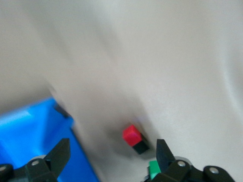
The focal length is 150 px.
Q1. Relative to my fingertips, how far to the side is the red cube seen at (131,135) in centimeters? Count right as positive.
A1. +3.2

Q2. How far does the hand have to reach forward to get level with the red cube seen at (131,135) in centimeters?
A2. 18.8

